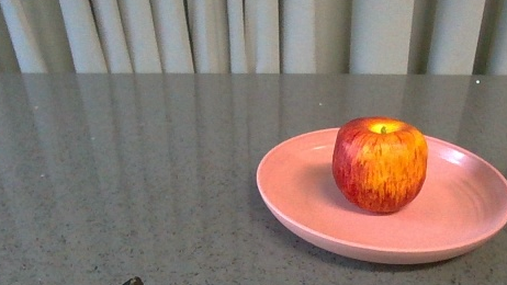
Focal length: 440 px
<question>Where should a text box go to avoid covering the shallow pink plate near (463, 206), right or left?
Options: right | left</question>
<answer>left</answer>
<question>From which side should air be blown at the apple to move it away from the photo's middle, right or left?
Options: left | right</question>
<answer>left</answer>
